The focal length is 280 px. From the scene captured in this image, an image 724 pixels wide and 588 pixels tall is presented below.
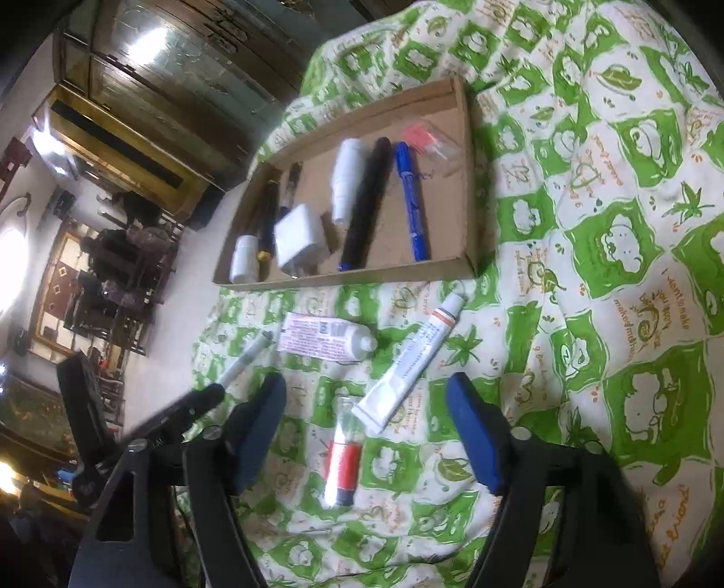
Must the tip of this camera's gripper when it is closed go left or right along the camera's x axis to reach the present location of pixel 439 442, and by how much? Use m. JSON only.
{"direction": "right", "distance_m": 0.042}

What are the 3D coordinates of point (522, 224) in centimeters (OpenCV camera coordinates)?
(10.1, -5.3, 15.3)

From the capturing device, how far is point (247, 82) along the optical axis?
103.1 centimetres

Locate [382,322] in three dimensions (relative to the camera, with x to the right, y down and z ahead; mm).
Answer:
(12, 11, 198)

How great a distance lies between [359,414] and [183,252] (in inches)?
120.59

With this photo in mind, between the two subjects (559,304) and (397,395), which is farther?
(397,395)

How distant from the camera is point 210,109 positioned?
1.255 metres

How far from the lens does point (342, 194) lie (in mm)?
230

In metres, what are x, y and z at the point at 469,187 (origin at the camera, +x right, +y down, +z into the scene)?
(0.066, -0.074, 0.155)

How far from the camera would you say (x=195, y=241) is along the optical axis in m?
2.326

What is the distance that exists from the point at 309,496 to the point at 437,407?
121mm

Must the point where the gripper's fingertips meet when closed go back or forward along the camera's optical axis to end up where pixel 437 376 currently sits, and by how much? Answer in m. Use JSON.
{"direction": "forward", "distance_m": 0.031}

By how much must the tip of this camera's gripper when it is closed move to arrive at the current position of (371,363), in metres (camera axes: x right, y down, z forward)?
(0.003, 0.004, 0.064)

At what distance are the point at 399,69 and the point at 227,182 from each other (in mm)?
2490

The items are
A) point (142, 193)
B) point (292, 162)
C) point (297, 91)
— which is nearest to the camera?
point (292, 162)

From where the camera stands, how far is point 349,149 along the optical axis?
0.239 metres

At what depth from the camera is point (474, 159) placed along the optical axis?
190mm

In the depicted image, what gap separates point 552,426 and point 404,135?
0.278 metres

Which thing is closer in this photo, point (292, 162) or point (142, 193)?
point (292, 162)

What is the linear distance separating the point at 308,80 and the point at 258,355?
0.393 m

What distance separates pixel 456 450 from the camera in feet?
0.445

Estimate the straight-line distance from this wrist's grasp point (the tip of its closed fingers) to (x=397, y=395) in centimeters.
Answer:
4.7

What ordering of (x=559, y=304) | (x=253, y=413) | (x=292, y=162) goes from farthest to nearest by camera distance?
(x=292, y=162) → (x=559, y=304) → (x=253, y=413)

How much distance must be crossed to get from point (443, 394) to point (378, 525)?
98 mm

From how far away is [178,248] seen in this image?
8.731ft

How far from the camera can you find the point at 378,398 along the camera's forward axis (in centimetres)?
17.5

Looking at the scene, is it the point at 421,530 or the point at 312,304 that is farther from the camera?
the point at 312,304
